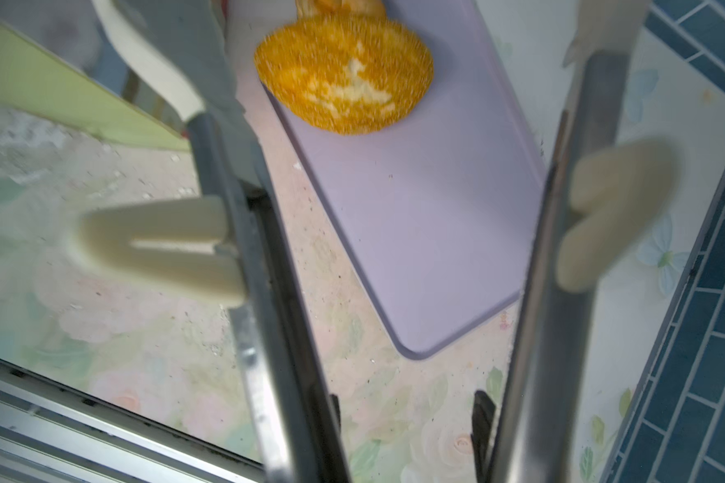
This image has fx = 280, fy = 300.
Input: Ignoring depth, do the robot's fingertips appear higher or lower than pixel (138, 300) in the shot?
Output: lower
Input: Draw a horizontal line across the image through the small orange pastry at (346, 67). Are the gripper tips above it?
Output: no
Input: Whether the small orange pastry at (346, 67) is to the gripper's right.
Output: no
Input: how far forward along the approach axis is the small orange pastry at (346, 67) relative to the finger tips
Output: 23.2 centimeters
